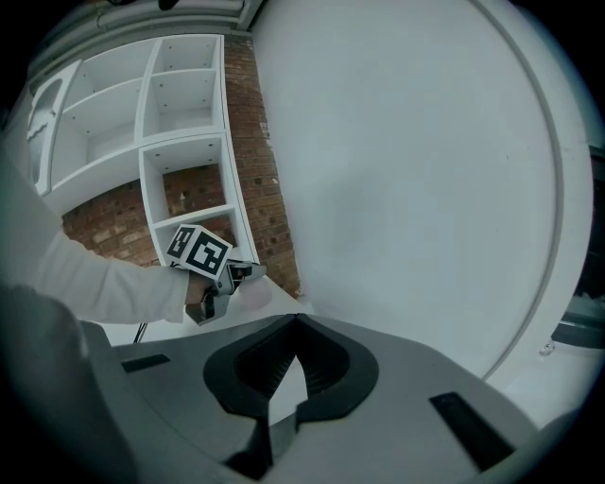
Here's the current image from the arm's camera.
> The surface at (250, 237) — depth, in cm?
~46.3 centimeters.
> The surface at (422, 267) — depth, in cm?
~31.1 centimeters.
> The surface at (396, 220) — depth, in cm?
~34.1 centimeters.
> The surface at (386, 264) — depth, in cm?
~40.3 centimeters.
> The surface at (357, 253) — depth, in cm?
~48.8 centimeters.
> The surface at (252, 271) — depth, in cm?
~28.0 centimeters.
